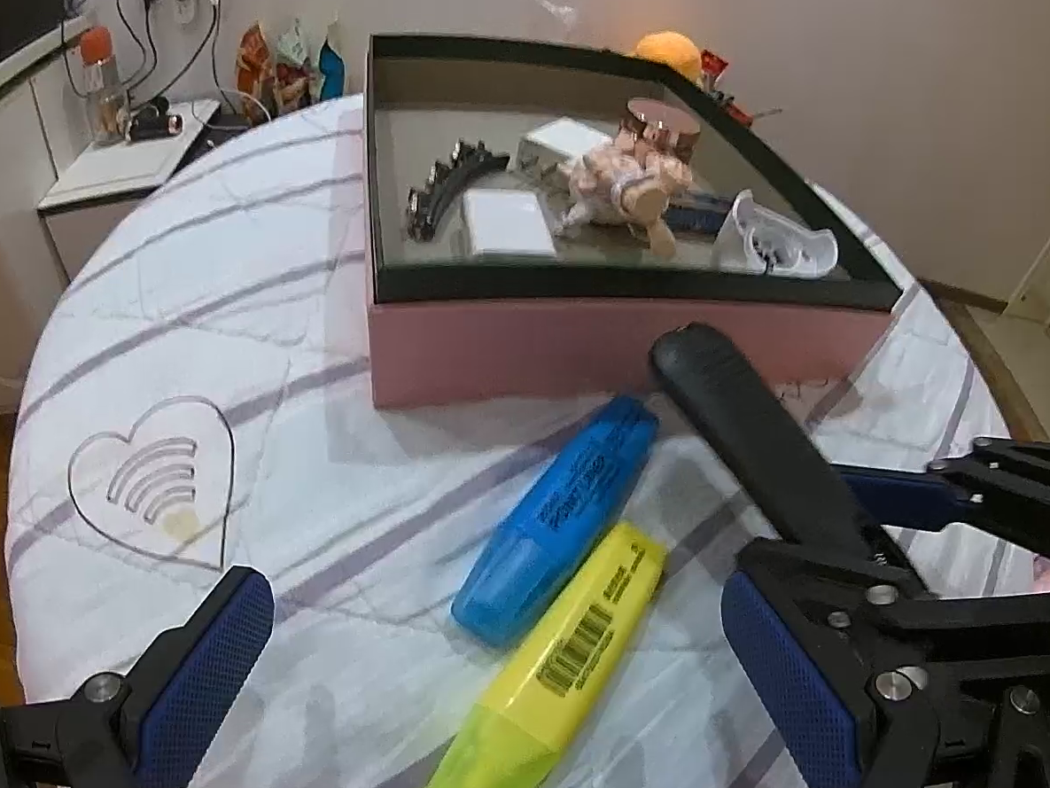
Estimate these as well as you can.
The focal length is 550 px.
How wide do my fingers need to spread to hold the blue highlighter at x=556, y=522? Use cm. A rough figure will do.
Roughly 3 cm
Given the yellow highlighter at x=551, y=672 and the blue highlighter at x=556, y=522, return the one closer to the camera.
The yellow highlighter
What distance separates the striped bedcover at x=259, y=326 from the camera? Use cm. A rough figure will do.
Roughly 20 cm
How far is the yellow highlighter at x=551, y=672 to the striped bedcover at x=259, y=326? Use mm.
Roughly 167 mm
